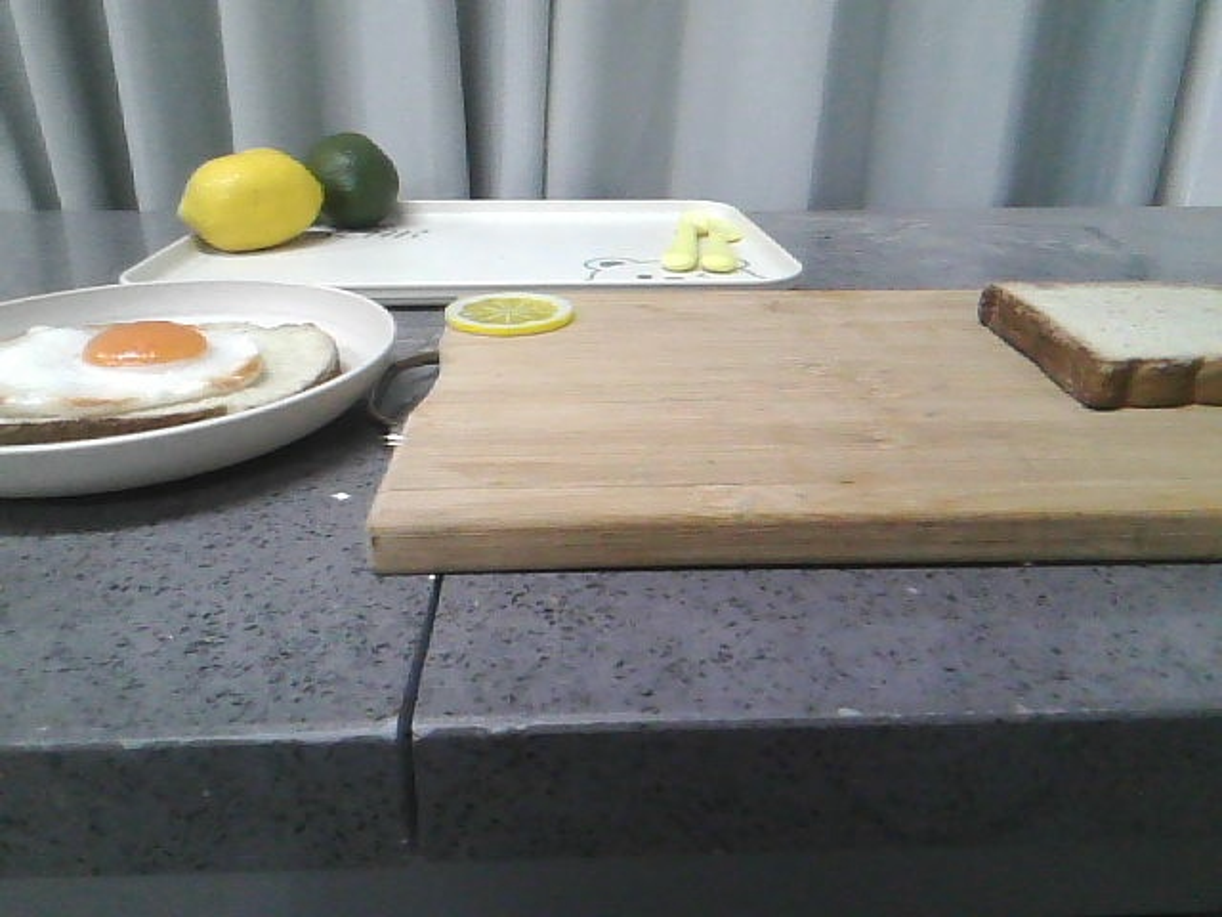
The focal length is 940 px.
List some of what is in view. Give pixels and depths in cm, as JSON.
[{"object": "green lime", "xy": [358, 174], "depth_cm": 65.6}, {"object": "grey curtain", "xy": [107, 106], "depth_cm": 85.2}]
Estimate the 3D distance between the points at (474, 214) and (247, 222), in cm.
18.8
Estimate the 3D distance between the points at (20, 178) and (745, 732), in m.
0.823
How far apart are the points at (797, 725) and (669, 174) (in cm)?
71.1
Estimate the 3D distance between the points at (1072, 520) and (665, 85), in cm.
66.0
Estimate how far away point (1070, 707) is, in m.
0.211
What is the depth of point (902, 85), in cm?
83.5
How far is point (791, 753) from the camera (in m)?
0.211
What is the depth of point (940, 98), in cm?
81.5
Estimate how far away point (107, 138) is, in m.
0.859
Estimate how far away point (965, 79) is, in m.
0.794
